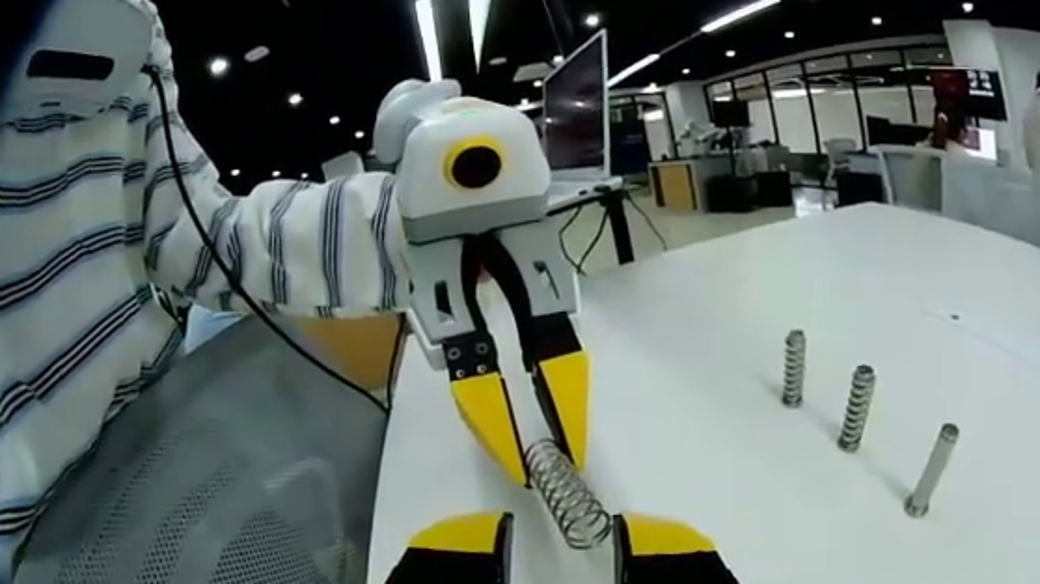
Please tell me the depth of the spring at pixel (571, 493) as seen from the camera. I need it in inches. About 5.0 in from the camera.
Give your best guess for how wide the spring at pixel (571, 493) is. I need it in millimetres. My estimate is 16 mm.
